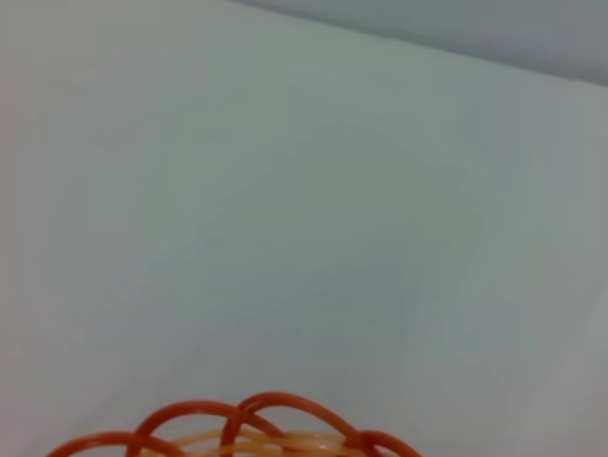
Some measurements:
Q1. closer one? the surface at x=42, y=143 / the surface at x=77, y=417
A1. the surface at x=77, y=417

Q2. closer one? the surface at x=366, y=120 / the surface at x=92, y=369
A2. the surface at x=92, y=369

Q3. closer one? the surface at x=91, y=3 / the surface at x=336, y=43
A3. the surface at x=336, y=43

